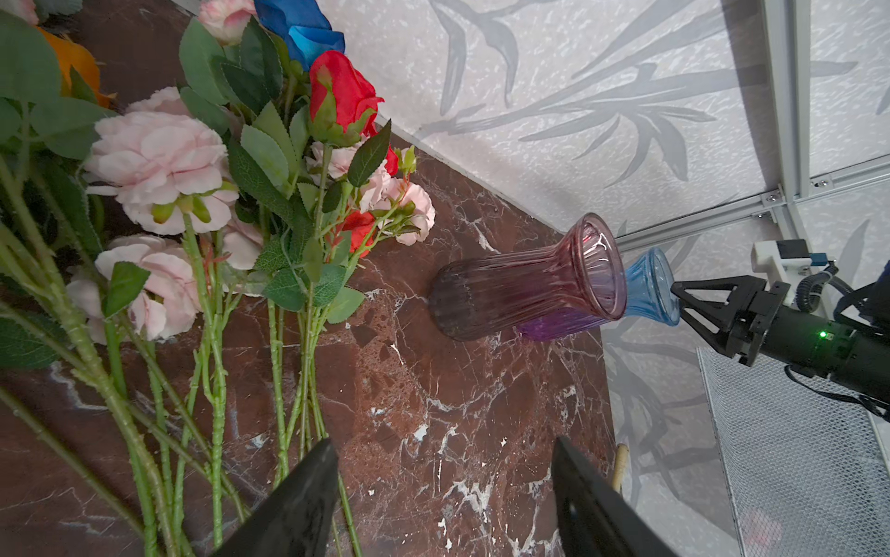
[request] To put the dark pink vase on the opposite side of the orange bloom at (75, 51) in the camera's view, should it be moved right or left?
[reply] Left.
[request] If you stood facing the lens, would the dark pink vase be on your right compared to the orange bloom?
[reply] No.
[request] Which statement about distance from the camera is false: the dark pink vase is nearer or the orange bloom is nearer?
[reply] The dark pink vase is nearer.
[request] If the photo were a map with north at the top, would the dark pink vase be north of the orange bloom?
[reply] No.
